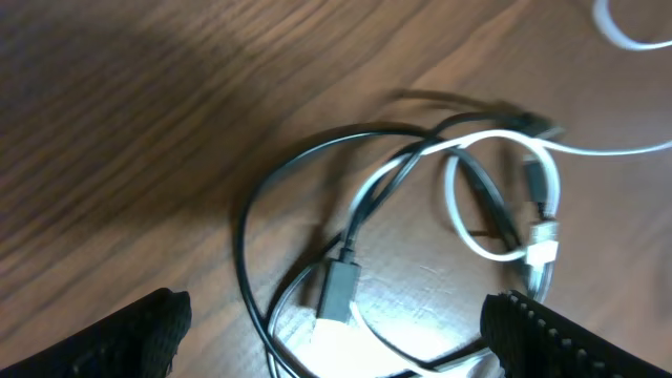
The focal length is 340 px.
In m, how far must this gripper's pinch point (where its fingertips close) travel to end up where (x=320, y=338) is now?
0.089

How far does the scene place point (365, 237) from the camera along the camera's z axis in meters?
0.180

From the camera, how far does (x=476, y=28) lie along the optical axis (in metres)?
0.197

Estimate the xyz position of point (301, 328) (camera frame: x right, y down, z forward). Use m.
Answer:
(-0.018, 0.070, 0.171)

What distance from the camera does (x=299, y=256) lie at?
0.171 metres

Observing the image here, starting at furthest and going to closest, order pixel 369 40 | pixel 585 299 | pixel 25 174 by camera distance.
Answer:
1. pixel 585 299
2. pixel 369 40
3. pixel 25 174

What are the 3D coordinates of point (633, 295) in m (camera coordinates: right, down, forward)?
(0.199, 0.072, 0.227)

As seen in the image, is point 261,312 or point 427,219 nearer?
point 261,312

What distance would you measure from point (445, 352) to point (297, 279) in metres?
0.096

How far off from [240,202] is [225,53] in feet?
0.235

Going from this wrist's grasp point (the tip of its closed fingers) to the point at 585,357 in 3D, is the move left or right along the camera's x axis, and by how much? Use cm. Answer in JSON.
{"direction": "right", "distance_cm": 4.8}

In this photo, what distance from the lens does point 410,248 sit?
186mm

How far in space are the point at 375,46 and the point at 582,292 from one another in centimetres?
20.0

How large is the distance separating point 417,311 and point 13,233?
191 mm

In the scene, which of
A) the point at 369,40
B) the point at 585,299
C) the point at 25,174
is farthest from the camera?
the point at 585,299

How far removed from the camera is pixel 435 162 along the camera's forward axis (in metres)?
0.190

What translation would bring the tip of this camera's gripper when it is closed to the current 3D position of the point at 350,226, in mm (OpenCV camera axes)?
(6, -16, 65)

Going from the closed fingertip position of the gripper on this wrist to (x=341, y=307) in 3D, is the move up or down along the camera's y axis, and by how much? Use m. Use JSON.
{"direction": "down", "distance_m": 0.018}

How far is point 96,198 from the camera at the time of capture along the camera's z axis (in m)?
0.148

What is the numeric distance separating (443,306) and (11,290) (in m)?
0.203

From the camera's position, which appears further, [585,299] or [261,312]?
[585,299]

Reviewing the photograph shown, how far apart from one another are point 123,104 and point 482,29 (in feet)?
0.639

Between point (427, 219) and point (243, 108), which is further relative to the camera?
point (427, 219)

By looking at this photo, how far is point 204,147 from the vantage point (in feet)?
0.524

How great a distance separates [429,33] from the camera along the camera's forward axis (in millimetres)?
190

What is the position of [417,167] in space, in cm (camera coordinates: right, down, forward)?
(4.3, -1.2, 18.7)

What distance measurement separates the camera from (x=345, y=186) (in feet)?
0.581
